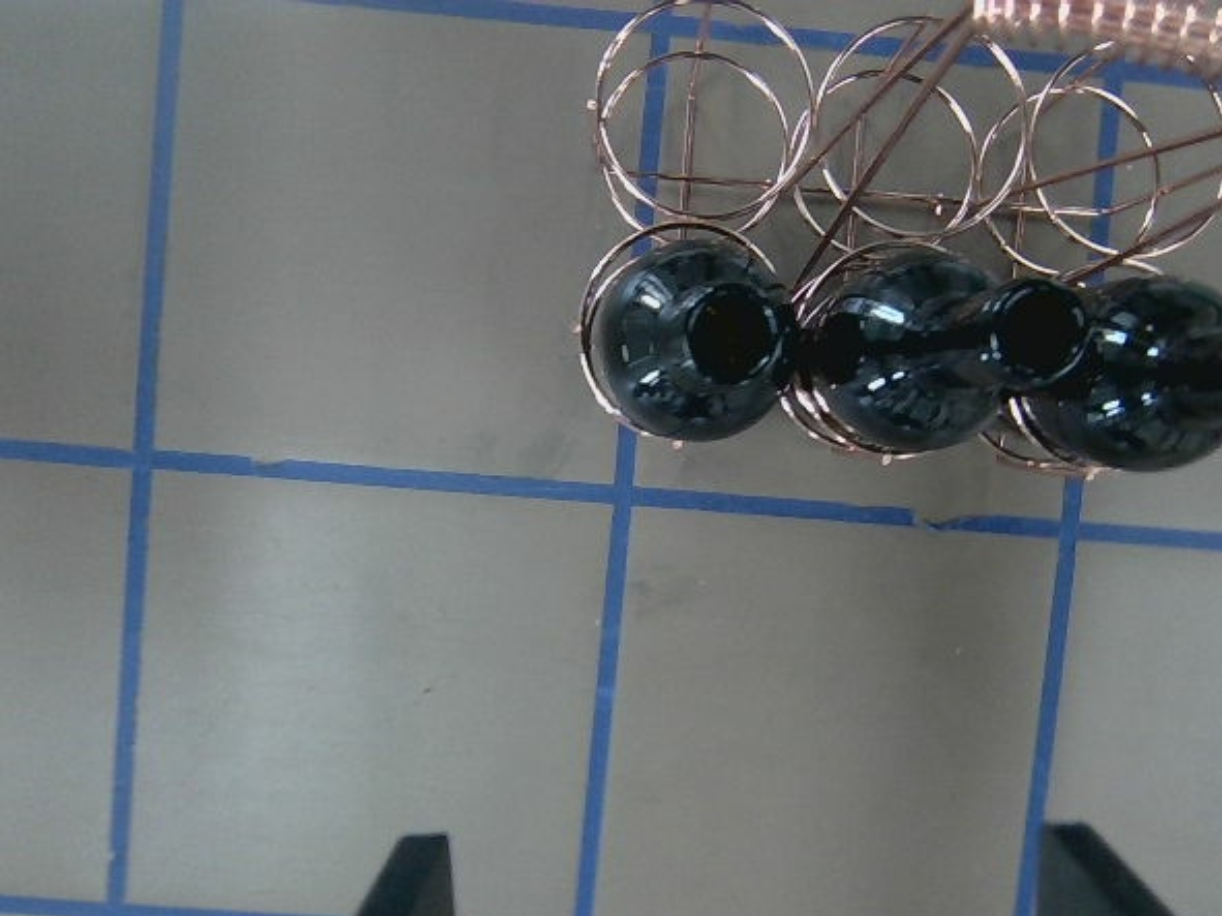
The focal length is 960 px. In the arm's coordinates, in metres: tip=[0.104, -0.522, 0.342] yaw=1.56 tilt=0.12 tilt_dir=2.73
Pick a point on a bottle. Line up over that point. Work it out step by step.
Bottle: at (1179, 371)
Spot straight below the gripper: (662, 606)
Error right in the image ~ 0.168 m
Error up in the image ~ 0.095 m
Image right, in the arm's axes = (cos(yaw), sin(yaw)) = (cos(1.56), sin(1.56)) = (0.011, 1.000)
Image up, in the arm's axes = (-sin(yaw), cos(yaw)) = (-1.000, 0.011)
Move = error right * image right + error up * image up = 0.168 * (0.011, 1.000) + 0.095 * (-1.000, 0.011) = (-0.093, 0.169) m
New position = tip + move = (0.104, -0.522) + (-0.093, 0.169) = (0.011, -0.353) m
Distance to move = sqrt((-0.093)**2 + 0.169**2) = 0.193 m
Lined up before the move (within 0.02 m)? 0.193 >= 0.02, so no
